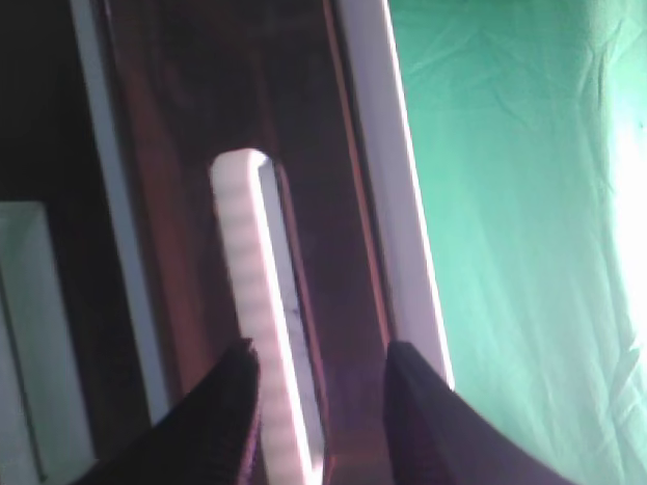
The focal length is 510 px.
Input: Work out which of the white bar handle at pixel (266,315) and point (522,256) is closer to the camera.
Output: white bar handle at pixel (266,315)
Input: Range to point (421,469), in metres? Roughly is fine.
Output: 0.08
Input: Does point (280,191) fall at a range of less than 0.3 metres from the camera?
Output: yep
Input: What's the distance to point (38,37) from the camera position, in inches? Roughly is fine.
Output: 8
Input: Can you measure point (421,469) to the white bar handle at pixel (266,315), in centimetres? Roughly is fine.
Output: 9
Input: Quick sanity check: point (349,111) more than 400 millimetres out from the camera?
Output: nope
